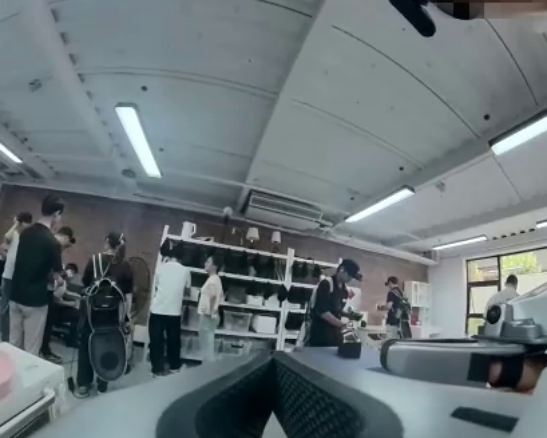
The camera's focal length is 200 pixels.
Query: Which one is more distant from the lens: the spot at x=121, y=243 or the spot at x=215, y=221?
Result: the spot at x=215, y=221
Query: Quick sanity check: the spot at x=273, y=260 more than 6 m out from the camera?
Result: no
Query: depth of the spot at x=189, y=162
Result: about 2.83 m
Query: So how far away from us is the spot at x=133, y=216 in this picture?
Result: about 3.26 m
